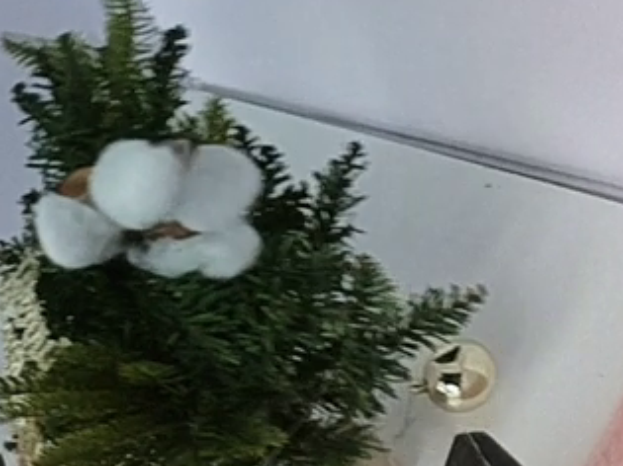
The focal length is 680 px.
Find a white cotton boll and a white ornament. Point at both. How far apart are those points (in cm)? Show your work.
White cotton boll: pixel (137, 176), depth ≈ 22.0 cm
White ornament: pixel (226, 180), depth ≈ 23.3 cm
Difference across the image ≈ 2.9 cm
Depth difference = 23.3 − 22.0 = 1.3 cm
Distance = √(difference across the image² + depth difference²) = √(2.9² + 1.3²) = 3.2 cm
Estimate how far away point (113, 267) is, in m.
0.258
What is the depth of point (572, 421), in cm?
42.8
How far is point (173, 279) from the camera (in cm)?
25.2
